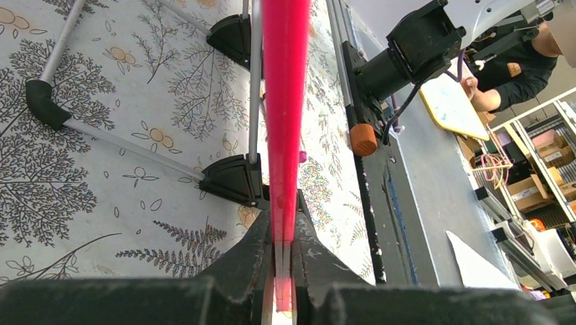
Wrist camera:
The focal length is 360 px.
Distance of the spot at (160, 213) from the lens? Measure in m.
approximately 0.199 m

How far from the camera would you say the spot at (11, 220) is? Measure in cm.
approximately 14.5 cm

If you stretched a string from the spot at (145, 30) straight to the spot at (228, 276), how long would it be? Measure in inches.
approximately 9.4 in

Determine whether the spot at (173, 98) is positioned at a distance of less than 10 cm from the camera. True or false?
false

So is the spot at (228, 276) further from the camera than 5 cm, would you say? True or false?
true

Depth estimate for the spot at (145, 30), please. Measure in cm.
approximately 26.4 cm

